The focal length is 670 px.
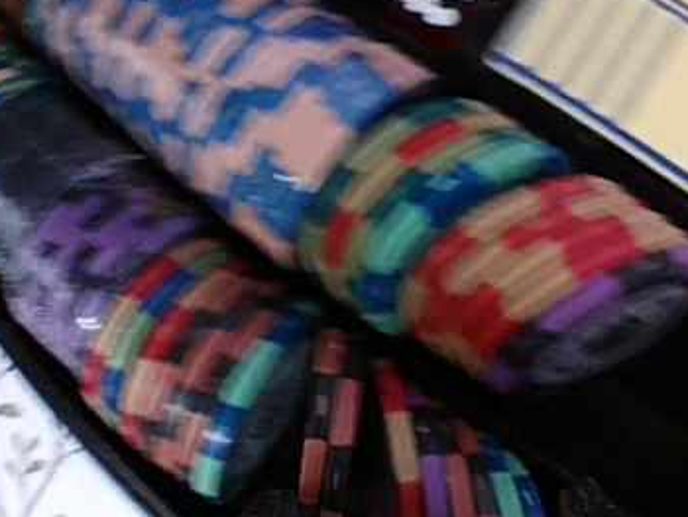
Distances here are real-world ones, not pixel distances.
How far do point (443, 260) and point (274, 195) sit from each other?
26 millimetres

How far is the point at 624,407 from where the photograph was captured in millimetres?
107

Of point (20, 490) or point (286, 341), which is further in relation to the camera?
point (20, 490)

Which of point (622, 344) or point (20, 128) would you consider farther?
point (20, 128)

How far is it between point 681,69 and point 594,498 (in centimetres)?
6.6

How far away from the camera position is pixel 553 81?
100 millimetres

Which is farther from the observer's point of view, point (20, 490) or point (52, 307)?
point (20, 490)

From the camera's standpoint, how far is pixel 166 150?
4.22 inches

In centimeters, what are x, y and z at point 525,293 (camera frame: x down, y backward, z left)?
(0.5, -9.0, -2.5)

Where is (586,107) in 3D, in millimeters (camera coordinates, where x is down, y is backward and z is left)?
(-23, -98, -38)

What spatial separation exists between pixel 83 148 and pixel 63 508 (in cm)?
10.8

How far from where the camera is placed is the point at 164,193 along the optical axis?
0.365 feet

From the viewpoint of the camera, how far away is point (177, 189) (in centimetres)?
11.4

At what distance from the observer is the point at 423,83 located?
9.6 centimetres

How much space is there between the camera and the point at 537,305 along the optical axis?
0.293ft

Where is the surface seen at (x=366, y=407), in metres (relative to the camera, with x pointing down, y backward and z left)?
(0.022, -0.099, -0.003)

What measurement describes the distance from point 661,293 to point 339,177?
0.163 ft

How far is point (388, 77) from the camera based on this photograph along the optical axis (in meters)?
0.095

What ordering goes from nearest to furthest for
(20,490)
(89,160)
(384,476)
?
(384,476)
(89,160)
(20,490)

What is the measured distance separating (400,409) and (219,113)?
0.168ft

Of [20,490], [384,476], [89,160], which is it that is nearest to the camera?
[384,476]

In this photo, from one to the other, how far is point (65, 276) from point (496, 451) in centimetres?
7.3

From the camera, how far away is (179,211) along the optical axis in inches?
4.32
